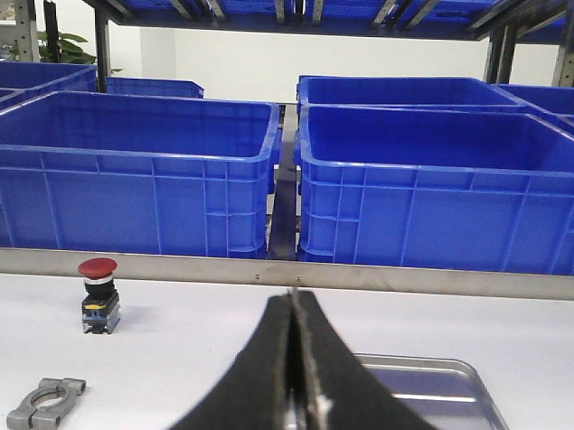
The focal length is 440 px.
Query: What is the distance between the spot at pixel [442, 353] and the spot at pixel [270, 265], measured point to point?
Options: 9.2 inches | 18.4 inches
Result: 9.2 inches
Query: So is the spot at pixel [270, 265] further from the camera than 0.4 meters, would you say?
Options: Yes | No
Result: Yes
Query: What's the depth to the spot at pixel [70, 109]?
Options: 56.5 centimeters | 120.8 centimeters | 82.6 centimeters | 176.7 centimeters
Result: 82.6 centimeters
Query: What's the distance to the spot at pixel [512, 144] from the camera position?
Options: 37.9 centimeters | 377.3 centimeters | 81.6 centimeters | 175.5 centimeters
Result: 81.6 centimeters
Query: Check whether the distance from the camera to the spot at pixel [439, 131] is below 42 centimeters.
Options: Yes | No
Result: No
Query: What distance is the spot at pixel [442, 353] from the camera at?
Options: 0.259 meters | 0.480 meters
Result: 0.480 meters
